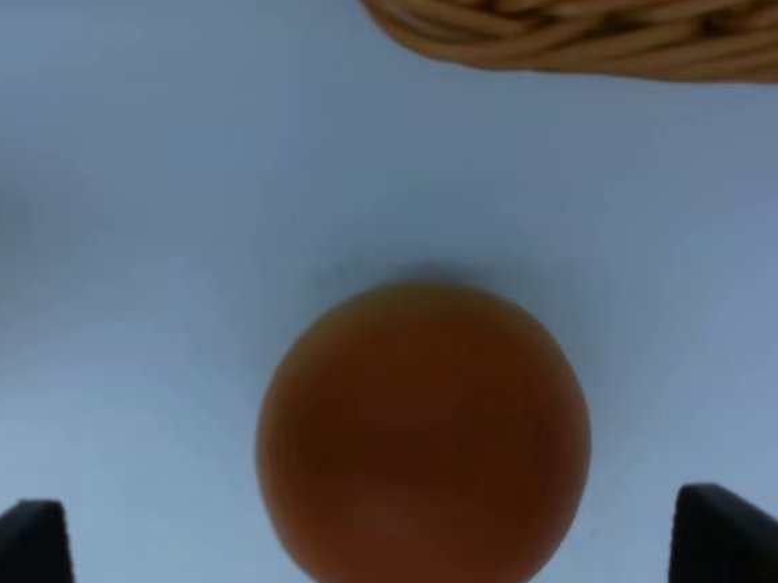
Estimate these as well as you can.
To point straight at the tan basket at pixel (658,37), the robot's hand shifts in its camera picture up.
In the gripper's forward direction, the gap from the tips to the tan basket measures 6 cm.
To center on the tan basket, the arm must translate right.
